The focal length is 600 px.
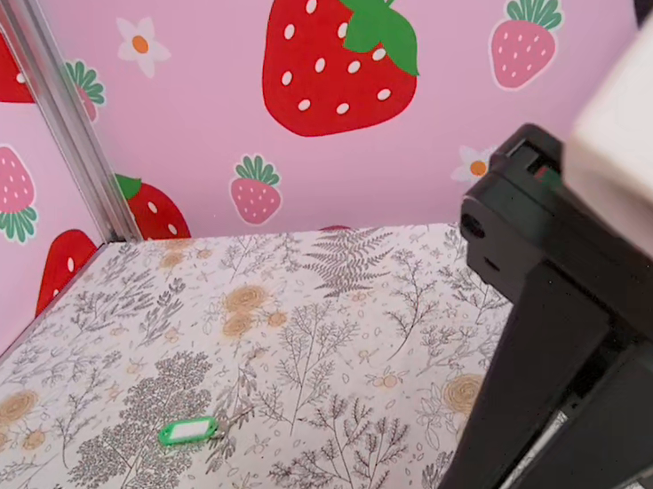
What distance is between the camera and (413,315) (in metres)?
0.544

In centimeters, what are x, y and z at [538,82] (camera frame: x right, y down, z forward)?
(22.8, -15.8, 61.8)

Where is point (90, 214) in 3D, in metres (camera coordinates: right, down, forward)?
(-0.297, -0.032, 0.824)

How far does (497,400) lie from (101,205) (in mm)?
776

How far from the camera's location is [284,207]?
2.569ft

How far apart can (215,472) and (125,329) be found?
0.755ft

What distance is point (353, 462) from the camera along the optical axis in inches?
16.79

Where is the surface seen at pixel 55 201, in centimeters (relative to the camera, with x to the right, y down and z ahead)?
(-31.8, -4.5, 77.5)

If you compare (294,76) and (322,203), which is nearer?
(294,76)

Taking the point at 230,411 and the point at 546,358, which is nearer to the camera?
the point at 546,358

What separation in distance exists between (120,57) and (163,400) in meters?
0.396

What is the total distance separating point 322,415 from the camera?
1.544ft

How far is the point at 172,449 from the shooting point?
48.2cm

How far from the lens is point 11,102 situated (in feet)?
2.394

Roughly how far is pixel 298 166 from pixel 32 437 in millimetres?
386

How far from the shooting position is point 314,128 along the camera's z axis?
714 mm

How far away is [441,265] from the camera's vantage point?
595 mm

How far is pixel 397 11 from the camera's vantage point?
2.041 feet

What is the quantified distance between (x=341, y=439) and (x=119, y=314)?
12.53 inches

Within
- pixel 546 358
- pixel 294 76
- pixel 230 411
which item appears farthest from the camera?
pixel 294 76

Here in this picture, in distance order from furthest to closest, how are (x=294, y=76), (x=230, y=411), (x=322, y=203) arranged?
(x=322, y=203) > (x=294, y=76) > (x=230, y=411)

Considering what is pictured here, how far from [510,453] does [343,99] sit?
0.594 meters
